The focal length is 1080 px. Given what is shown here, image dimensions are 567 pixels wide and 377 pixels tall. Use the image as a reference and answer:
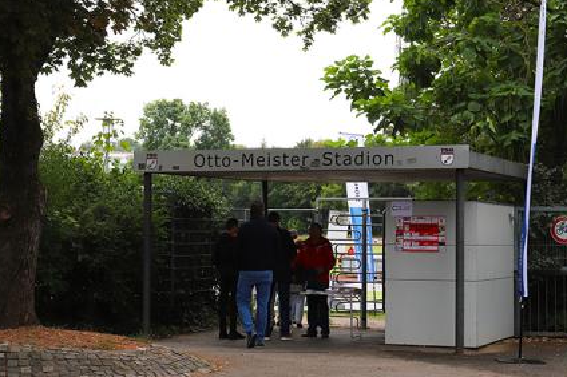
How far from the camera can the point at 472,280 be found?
1577 centimetres

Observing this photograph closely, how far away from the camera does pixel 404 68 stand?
2264 cm

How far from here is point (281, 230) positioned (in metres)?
17.0

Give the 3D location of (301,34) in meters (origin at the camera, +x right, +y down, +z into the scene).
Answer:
(0.29, -2.46, 17.28)

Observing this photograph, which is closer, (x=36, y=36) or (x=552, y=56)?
(x=36, y=36)

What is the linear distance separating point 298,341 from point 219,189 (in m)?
4.65

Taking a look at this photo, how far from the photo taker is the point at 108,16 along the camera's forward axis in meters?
13.0

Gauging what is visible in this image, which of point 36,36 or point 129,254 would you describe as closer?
point 36,36

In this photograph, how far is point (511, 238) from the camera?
17.8m

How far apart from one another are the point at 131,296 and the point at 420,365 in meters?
5.66

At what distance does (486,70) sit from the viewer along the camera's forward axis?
20.9m

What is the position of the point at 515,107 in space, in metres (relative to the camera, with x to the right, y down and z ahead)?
(4.13, -1.44, 19.48)

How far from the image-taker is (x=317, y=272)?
1723 cm

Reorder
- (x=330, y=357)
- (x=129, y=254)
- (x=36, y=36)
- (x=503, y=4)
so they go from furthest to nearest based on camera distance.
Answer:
(x=503, y=4) → (x=129, y=254) → (x=330, y=357) → (x=36, y=36)

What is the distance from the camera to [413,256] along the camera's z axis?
1580 cm

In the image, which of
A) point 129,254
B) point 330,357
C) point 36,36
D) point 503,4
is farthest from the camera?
point 503,4

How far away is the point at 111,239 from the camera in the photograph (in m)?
17.5

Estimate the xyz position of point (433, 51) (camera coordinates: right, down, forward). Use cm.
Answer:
(306, -279, 2221)

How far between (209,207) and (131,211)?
1.81 m

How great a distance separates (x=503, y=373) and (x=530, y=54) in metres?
8.32

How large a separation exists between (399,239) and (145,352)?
15.4ft

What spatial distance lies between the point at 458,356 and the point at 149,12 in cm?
726

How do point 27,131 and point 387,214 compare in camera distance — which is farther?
point 387,214
